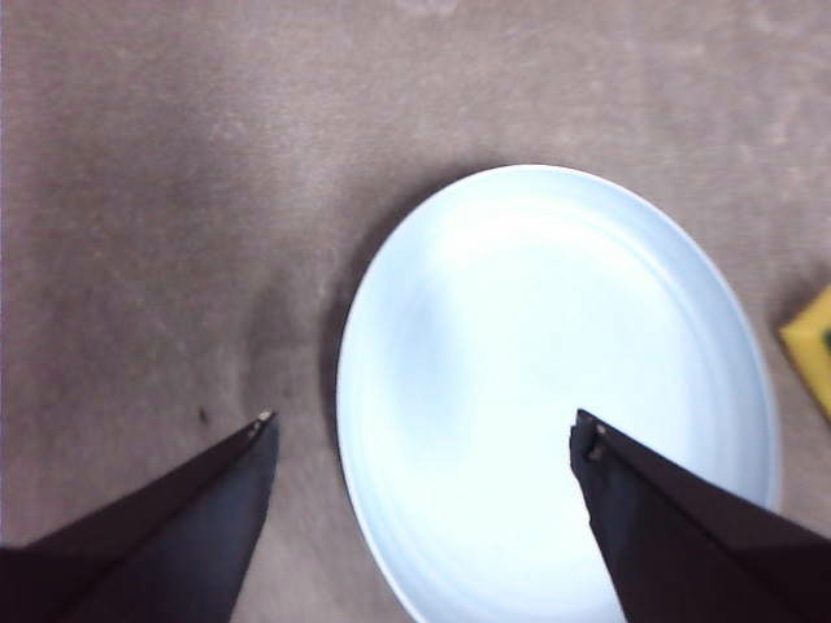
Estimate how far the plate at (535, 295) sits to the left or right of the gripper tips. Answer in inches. right: 1.9
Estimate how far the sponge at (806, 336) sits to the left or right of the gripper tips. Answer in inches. right: 7.8
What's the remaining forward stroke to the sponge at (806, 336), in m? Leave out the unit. 0.169
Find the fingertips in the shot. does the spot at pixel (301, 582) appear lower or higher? lower
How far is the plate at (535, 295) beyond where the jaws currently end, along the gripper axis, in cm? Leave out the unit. 13.2
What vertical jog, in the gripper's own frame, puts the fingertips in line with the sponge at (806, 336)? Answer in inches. down: 1.9
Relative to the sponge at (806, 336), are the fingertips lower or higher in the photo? lower
